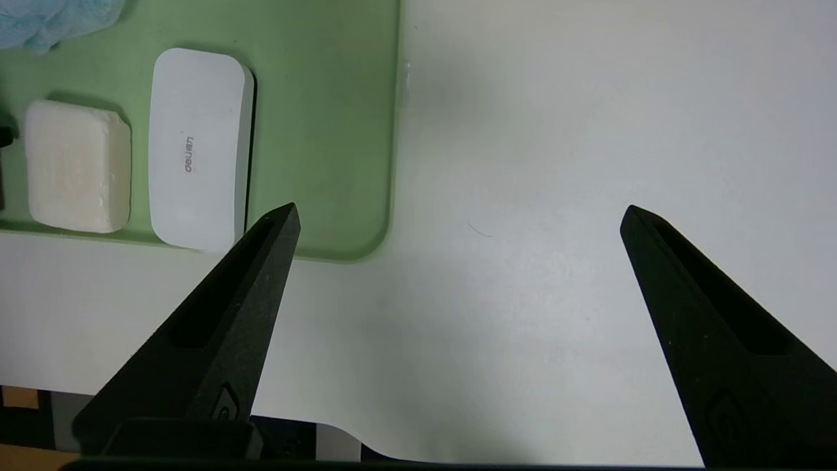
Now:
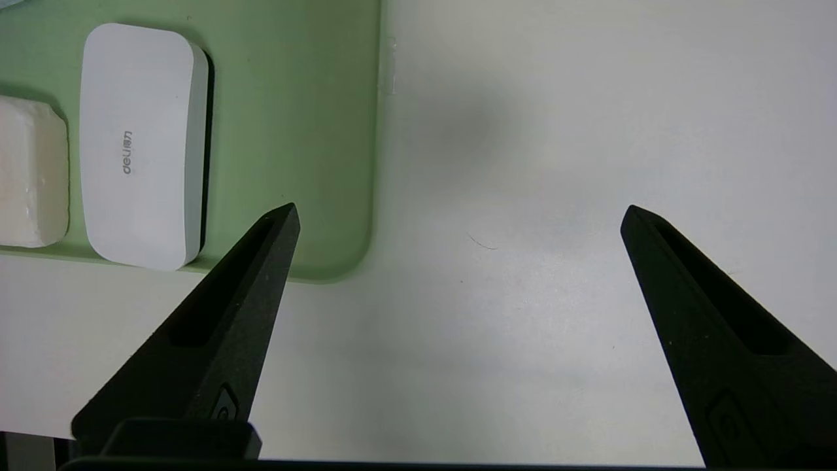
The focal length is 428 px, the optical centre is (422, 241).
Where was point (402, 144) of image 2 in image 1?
[414, 148]
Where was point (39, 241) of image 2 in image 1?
[109, 227]
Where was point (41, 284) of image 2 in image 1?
[106, 265]
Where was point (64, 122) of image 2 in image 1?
[128, 126]
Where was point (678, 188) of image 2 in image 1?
[643, 186]
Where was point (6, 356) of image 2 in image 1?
[76, 325]
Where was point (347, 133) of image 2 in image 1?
[368, 139]
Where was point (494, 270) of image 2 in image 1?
[490, 254]
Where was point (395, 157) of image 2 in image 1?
[408, 159]
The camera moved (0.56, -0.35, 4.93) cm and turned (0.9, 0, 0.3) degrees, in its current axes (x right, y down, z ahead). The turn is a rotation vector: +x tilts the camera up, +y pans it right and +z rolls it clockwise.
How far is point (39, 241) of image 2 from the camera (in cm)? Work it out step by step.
In image 1: (109, 227)
Lens distortion: small
Without the rotation = (109, 227) rotated by (-0.9, 0, -0.3) degrees = (109, 235)
Disparity in x = 109 - 39 = 70 px
Pixels from centre = 109 - 422 = -313 px
Depth = (focal length * move right - pixels from centre * move ahead) / disparity = (428 * 0.56 - (-313) * 4.93) / 70 = (239.68 - (-1543.09)) / 70 = 1782.77 / 70 = 25.5 cm
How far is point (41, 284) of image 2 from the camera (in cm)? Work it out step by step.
In image 1: (106, 265)
Lens distortion: small
Without the rotation = (106, 265) rotated by (-0.9, 0, -0.3) degrees = (106, 273)
Disparity in x = 106 - 41 = 65 px
Pixels from centre = 106 - 422 = -316 px
Depth = (focal length * move right - pixels from centre * move ahead) / disparity = (428 * 0.56 - (-316) * 4.93) / 65 = (239.68 - (-1557.88)) / 65 = 1797.56 / 65 = 27.7 cm
